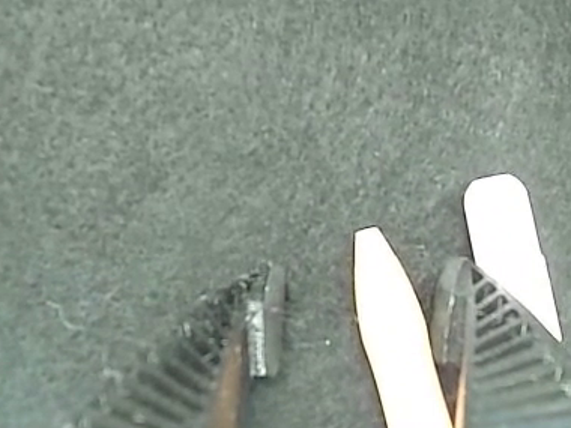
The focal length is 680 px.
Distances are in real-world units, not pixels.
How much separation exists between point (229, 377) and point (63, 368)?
0.114 ft

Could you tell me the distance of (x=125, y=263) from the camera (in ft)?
0.386

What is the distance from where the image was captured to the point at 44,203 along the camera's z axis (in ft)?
0.376

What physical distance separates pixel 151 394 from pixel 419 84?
0.068 m

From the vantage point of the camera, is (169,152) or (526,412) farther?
(169,152)

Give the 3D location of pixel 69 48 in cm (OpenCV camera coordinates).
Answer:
(-3.7, -2.8, 11.6)

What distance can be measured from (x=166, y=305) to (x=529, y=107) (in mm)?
73

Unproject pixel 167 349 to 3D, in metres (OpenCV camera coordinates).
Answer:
(-0.017, 0.020, 0.102)

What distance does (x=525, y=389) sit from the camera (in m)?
0.095

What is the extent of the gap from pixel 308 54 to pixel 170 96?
25 mm

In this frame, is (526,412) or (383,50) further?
(383,50)

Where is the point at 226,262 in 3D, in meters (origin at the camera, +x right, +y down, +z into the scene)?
(-0.010, 0.008, 0.119)

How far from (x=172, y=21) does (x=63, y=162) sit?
0.030m

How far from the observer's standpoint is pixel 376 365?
11.6 centimetres

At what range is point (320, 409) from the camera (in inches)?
4.76

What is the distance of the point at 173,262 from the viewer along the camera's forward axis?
0.119 metres

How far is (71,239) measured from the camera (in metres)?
0.115

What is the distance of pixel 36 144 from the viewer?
0.116 metres

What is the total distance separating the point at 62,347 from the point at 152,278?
0.062ft

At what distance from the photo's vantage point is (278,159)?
0.389ft
